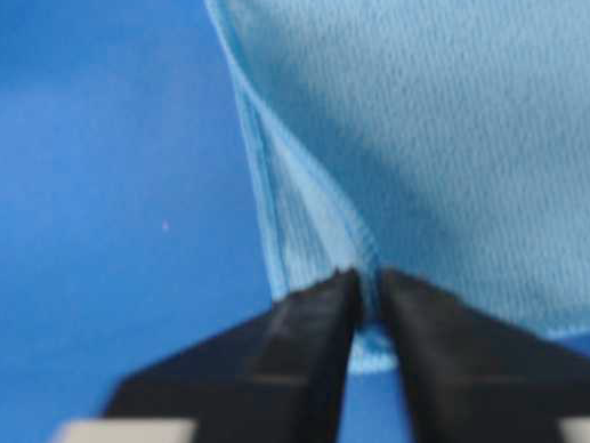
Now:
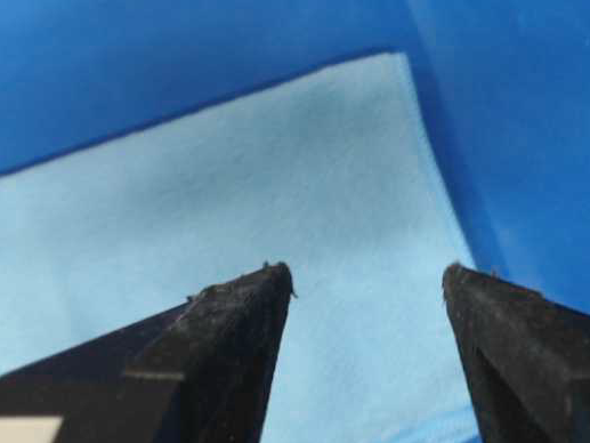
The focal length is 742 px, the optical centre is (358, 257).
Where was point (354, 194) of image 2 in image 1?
out of view
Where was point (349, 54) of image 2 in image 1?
out of view
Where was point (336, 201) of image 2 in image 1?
out of view
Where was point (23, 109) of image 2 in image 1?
out of view
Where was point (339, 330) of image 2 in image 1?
out of view
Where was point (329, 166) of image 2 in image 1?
out of view
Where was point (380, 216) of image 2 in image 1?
out of view
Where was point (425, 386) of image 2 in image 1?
out of view
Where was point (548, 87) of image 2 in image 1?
out of view
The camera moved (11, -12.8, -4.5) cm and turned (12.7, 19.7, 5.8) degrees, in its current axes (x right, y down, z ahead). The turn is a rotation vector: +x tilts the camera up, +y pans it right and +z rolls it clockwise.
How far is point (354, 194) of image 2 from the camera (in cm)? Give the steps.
In image 1: out of view, so can't triangulate
Depth ≈ 27.7 cm
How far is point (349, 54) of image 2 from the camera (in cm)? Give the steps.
In image 1: out of view, so can't triangulate
Depth ≈ 29.0 cm
